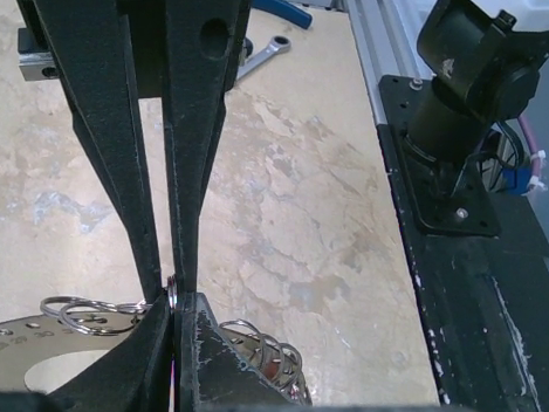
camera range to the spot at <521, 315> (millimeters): 393
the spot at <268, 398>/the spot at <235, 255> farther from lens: spot at <235, 255>
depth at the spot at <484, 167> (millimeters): 475
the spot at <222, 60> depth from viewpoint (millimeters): 126
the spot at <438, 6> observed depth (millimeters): 394
